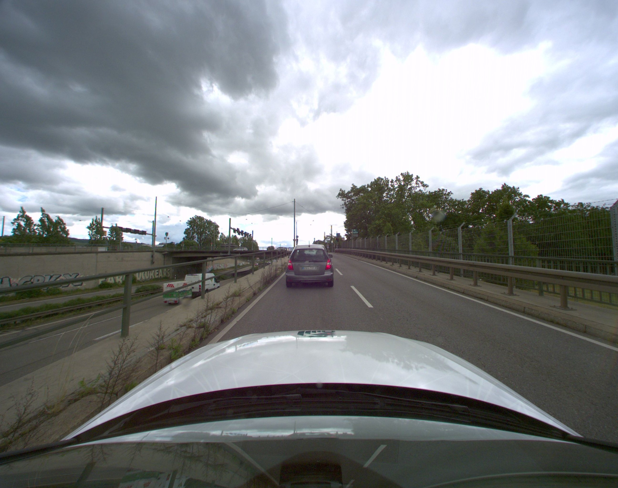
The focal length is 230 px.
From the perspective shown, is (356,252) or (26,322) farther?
(356,252)

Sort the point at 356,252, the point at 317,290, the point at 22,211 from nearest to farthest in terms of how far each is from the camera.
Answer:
the point at 317,290, the point at 356,252, the point at 22,211

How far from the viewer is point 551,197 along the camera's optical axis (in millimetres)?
57872

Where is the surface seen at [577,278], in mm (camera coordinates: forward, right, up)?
(4604, 5257, -705)

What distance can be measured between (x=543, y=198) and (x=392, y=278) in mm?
69792

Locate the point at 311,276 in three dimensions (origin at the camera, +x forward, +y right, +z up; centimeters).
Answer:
(794, -8, -115)

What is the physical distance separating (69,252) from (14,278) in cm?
655

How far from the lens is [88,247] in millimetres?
42332

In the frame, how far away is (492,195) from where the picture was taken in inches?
2129

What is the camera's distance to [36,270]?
28.6 metres

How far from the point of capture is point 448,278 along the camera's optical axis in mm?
9105

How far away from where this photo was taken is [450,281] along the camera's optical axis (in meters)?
8.40

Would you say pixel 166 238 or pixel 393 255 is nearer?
pixel 393 255

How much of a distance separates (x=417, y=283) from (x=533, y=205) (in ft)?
192

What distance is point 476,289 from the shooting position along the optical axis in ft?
22.5

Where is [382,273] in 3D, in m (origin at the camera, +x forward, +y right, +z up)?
(12.01, 3.58, -1.59)

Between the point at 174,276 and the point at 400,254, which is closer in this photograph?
the point at 400,254

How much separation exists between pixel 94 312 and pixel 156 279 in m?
34.1

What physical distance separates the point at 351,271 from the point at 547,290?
7.96m

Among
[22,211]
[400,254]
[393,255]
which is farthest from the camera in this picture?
[22,211]

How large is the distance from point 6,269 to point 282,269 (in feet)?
114

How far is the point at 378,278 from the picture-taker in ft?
33.7

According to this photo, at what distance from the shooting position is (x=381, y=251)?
1766cm
